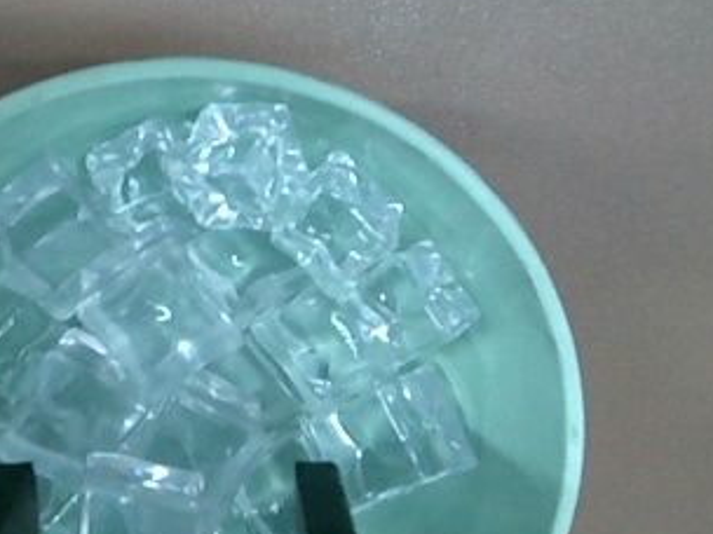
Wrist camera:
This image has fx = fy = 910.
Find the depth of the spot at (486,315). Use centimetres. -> 17.3 cm
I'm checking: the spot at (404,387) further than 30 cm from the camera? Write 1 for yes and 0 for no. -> 0
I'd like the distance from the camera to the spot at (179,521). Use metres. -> 0.184 m
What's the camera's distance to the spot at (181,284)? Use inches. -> 6.8 in
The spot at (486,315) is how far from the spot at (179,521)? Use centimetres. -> 7.3 cm
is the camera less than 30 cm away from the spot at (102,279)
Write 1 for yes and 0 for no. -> 1
